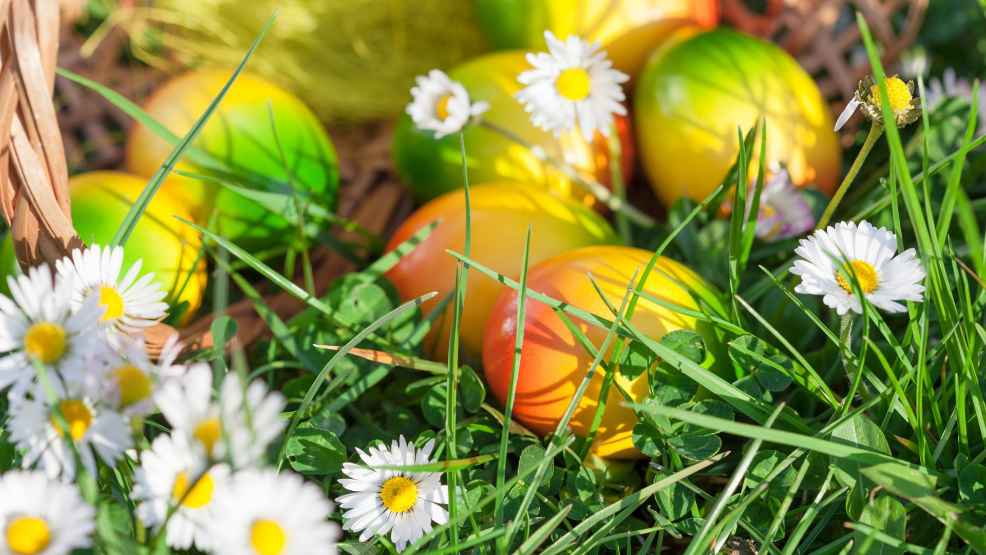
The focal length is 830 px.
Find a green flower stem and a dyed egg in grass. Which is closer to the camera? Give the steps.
Green flower stem: pixel (576, 178), depth ≈ 20.5 cm
Dyed egg in grass: pixel (564, 351), depth ≈ 15.8 cm
Compare the depths: 15.8 < 20.5
Answer: dyed egg in grass
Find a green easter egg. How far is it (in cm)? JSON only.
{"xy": [239, 152], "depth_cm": 21.2}
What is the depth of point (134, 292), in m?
0.14
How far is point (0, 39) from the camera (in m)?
0.15
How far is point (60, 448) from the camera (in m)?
0.12
